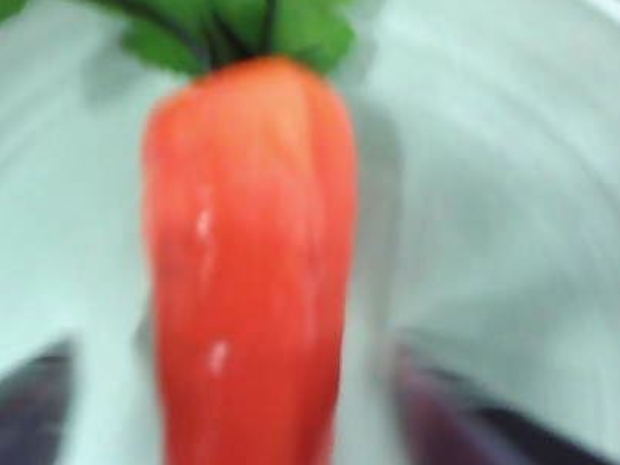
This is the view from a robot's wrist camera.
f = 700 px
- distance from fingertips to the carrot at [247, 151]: 44 millimeters
